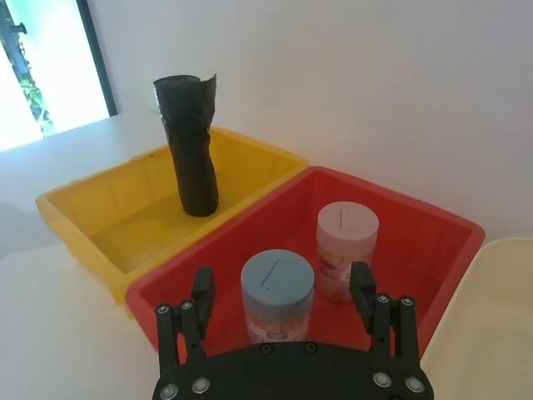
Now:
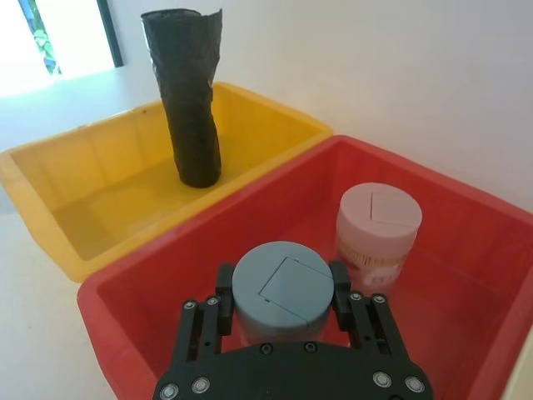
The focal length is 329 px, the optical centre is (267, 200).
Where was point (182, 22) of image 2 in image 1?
[188, 89]
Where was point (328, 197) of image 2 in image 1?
[309, 216]
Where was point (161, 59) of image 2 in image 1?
[170, 115]
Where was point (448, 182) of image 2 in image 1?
[400, 197]
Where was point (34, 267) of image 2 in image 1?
[67, 292]
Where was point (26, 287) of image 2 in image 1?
[62, 308]
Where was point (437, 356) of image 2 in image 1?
hidden
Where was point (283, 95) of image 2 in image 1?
[266, 134]
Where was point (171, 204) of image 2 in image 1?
[178, 232]
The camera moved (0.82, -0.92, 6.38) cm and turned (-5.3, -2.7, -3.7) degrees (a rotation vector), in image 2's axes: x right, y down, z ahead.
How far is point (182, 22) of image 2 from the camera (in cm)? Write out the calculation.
Match in image 1: (188, 89)
Lens distortion: small
Corrected for the turn = (188, 89) rotated by (5.3, 2.7, 3.7) degrees = (210, 51)
Parallax in y = 51 - 22 = 29 px
Pixels from centre = 51 - 200 = -149 px
Depth = (focal length * move down - pixels from centre * move ahead) / parallax = (329 * (-0.92) - (-149) * 6.38) / 29 = (-302.68 - (-950.62)) / 29 = 647.94 / 29 = 22.3 cm
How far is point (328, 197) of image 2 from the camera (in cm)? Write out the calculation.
Match in image 1: (309, 216)
Lens distortion: small
Corrected for the turn = (309, 216) rotated by (5.3, 2.7, 3.7) degrees = (325, 189)
Parallax in y = 189 - 197 = -8 px, too small to triangulate
Depth by eye ~ 31.0 cm
